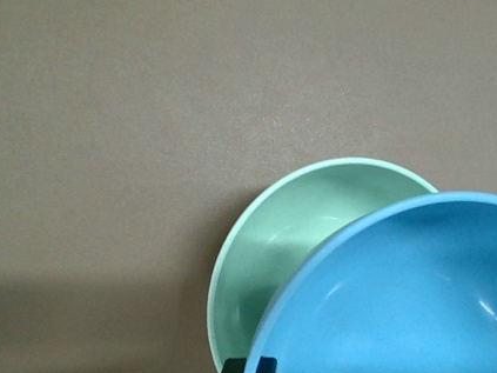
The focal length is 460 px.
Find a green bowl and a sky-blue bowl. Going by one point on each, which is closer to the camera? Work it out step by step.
Green bowl: at (327, 194), depth ≈ 23.5 cm
Sky-blue bowl: at (455, 321), depth ≈ 16.9 cm
Compare the depths: 16.9 < 23.5
Closer: sky-blue bowl
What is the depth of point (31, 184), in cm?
21.9
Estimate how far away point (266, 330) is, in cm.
12.8
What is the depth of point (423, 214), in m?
0.14
